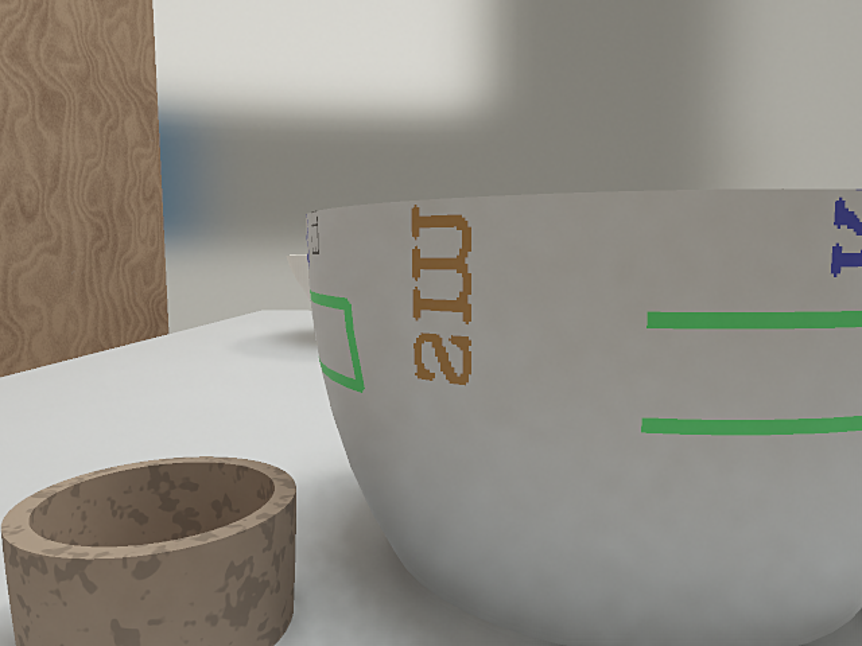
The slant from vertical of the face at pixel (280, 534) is 2 deg.
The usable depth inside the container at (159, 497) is 0.6 inches.
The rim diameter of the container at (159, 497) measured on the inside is 1.3 inches.
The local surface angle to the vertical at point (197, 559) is 1 deg.
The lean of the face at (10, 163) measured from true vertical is 0 deg.
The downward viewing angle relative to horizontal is 6 deg.
